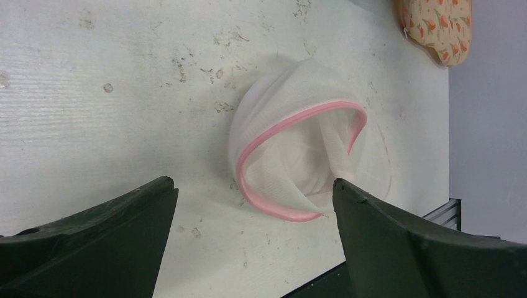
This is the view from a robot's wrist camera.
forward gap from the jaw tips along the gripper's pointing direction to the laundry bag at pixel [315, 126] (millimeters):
145
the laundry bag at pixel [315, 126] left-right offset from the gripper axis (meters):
right by 0.067
